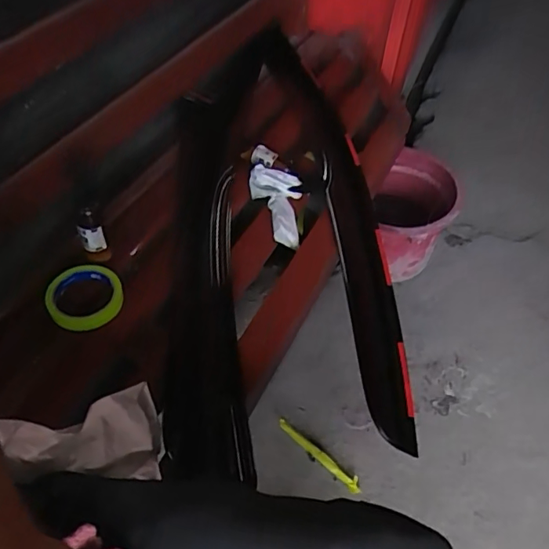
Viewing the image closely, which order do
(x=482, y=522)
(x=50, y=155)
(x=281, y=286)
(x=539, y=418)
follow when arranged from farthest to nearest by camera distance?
(x=539, y=418) > (x=482, y=522) > (x=281, y=286) > (x=50, y=155)

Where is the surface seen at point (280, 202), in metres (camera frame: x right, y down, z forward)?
(0.011, -0.128, 0.933)

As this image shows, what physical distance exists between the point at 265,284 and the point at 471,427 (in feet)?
2.255

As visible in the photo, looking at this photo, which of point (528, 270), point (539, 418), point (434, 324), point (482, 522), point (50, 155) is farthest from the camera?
point (528, 270)

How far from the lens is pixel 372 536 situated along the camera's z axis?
44.4cm

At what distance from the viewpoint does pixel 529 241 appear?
1.631 m

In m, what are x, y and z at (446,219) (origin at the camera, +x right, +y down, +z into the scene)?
(0.417, -0.134, 1.264)

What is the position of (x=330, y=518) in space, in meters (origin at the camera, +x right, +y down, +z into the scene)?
(0.050, 0.219, 0.467)

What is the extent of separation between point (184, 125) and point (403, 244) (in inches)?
23.31

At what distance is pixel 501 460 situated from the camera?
110.2 centimetres

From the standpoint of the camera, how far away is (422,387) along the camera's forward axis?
1232mm

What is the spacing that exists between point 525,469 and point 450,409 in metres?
0.189

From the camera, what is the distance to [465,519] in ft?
3.371

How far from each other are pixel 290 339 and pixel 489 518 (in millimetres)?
584

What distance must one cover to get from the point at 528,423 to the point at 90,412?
0.964 meters

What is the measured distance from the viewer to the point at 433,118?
104.40 inches

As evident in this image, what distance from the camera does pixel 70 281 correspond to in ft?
2.403

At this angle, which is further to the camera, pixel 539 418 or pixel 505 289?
pixel 505 289

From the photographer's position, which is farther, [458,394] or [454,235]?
[454,235]

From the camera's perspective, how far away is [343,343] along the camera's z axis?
1.333 metres

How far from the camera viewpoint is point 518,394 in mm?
1213

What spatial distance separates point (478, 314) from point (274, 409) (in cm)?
63.0
